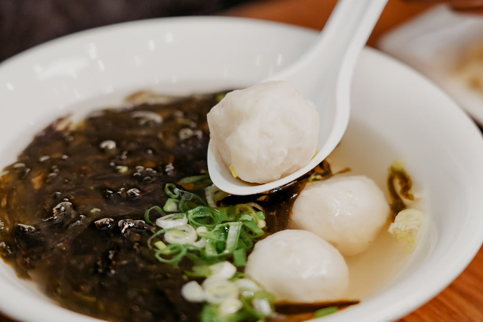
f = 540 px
how long is the chopped green onion seen at 204,217
Report lengths in mm. Tell me briefly.

Probably 12 mm.

Please work out how wide the fish ball in broth seen at 342,212 is. Report lengths in mm. Tell me briefly.

I'd say 34 mm.

Is the white fish ball seen at 265,131 small enough across to fit a 20 mm opening? (Y/N)

N

From this vantage point, how far off is the chopped green onion seen at 204,217? Report lengths in mm. Tell me briefly.

I'd estimate 195 mm.

